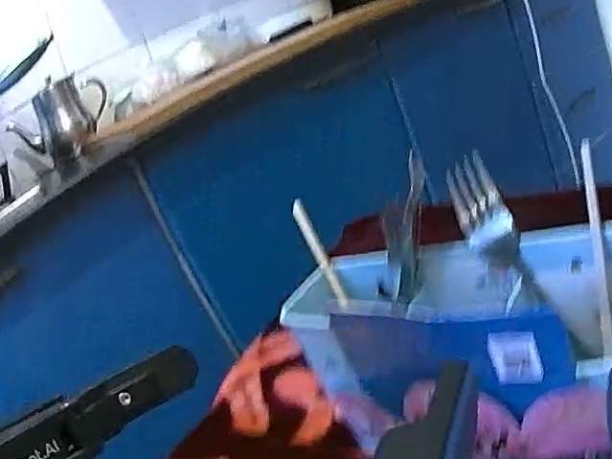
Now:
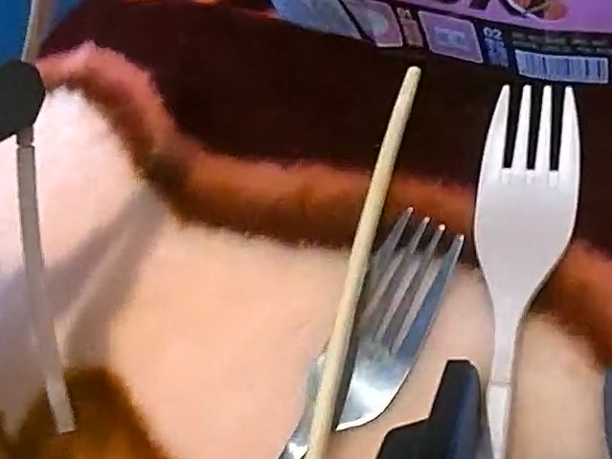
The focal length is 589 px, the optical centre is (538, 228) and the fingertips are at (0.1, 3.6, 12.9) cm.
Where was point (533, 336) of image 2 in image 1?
out of view
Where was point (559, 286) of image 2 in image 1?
out of view
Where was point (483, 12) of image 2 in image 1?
[497, 456]
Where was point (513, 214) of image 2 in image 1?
out of view
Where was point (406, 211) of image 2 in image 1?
out of view
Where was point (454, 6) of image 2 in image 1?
[481, 454]
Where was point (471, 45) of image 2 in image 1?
out of view
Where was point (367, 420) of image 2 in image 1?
out of view
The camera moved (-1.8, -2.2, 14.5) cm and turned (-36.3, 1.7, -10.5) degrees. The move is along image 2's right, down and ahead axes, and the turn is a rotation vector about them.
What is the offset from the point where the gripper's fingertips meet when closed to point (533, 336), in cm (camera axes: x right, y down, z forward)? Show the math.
Match in image 1: out of view, so can't triangulate
Depth by eye ≈ 13.3 cm
Right of the camera = (x - centre x) × depth / focal length = (533 - 538) × 13.3 / 589 = -0.1 cm
Down from the camera = (y - centre y) × depth / focal length = (336 - 228) × 13.3 / 589 = 2.4 cm
Offset = (right, down, depth) - fingertips = (-0.1, 2.4, 13.3) - (0.1, 3.6, 12.9) = (-0.2, -1.2, 0.4) cm
Between the fingers? maybe
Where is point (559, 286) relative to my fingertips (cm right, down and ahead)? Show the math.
Match in image 1: out of view, so can't triangulate
Depth by eye ≈ 13.8 cm
Right of the camera = (x - centre x) × depth / focal length = (559 - 538) × 13.8 / 589 = 0.5 cm
Down from the camera = (y - centre y) × depth / focal length = (286 - 228) × 13.8 / 589 = 1.4 cm
Offset = (right, down, depth) - fingertips = (0.5, 1.4, 13.8) - (0.1, 3.6, 12.9) = (0.4, -2.2, 0.9) cm
Between the fingers? no
